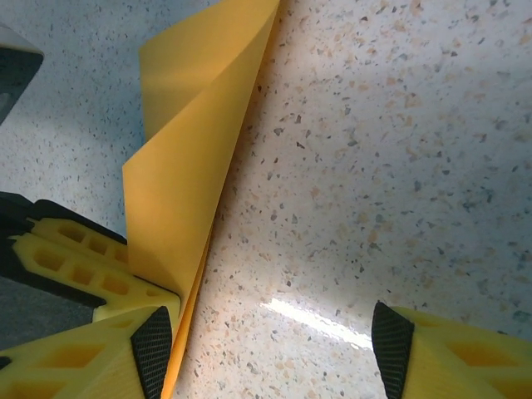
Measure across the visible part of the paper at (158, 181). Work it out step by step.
Physical size ≈ 3.6 cm
Edge pixels: (123, 172), (218, 198)
Size in pixels = √((218 - 123)² + (198 - 172)²) = 98 px
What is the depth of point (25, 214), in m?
0.120
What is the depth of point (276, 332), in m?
0.134
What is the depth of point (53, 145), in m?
0.250
